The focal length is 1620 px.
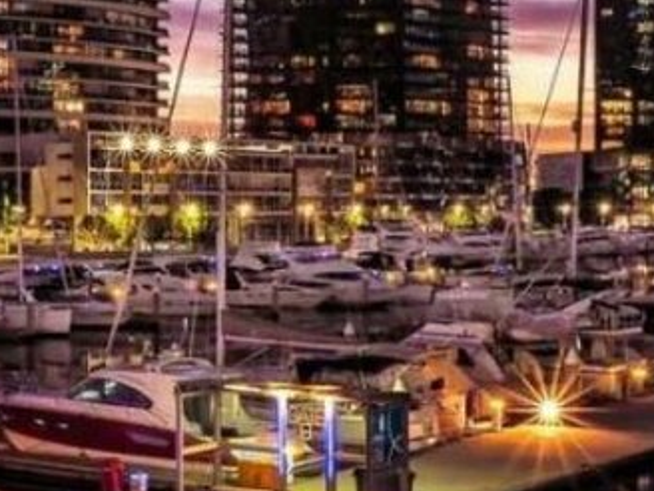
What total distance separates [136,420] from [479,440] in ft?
21.6

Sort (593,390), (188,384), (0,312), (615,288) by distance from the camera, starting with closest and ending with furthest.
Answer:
1. (188,384)
2. (593,390)
3. (0,312)
4. (615,288)

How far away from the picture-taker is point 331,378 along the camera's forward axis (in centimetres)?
3253

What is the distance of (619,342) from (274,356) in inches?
447

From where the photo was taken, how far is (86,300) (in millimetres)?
67899

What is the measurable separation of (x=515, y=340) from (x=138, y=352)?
1284cm

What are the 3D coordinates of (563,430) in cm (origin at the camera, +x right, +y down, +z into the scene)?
(460, 357, 3189)

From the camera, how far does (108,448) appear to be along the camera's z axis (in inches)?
1129

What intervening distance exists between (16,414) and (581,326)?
29.8 metres

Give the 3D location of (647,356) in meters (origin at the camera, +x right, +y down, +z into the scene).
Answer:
(8.11, 2.79, 41.41)

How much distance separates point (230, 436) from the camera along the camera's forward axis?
92.5ft

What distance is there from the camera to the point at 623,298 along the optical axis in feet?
222

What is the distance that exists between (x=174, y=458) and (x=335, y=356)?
710 cm

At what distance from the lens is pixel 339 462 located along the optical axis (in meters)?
26.3

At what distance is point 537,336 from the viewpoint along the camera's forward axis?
5575cm

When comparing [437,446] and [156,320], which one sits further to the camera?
[156,320]

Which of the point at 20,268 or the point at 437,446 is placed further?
the point at 20,268

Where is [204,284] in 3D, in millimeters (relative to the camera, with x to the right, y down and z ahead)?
(-5358, 1680, 71323)

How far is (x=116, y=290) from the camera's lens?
64045mm

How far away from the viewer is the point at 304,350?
38067mm

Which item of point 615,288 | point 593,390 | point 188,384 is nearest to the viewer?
point 188,384

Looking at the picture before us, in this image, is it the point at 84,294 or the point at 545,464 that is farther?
the point at 84,294

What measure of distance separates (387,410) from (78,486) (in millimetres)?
8220
